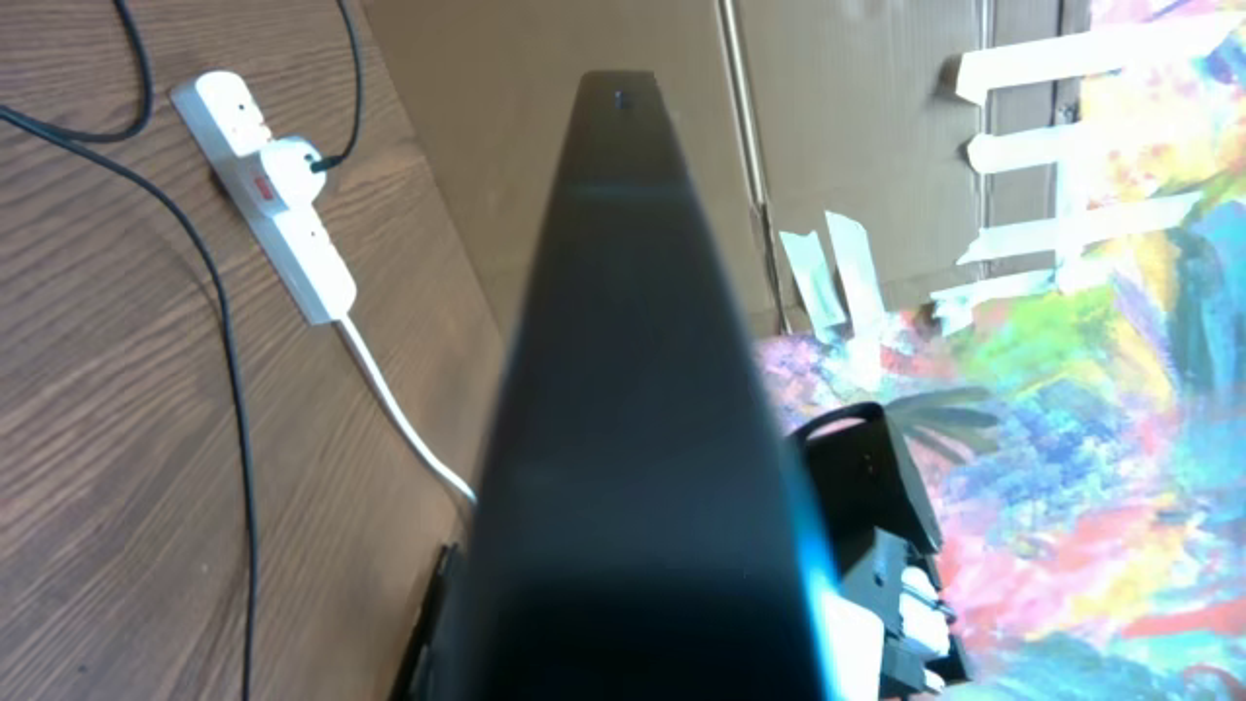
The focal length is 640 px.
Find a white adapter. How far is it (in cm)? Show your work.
Location: (261, 166)
Edges: (243, 213), (311, 171)
Size in the image = sqrt((311 - 243)^2 + (213 - 171)^2) = 80 px
True size ≈ 6.3 cm
Depth = focal length * true size / size in the image = 640 * 6.3 / 80 = 50.4 cm
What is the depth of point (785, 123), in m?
0.850
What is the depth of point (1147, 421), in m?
1.108
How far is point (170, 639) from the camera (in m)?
0.365
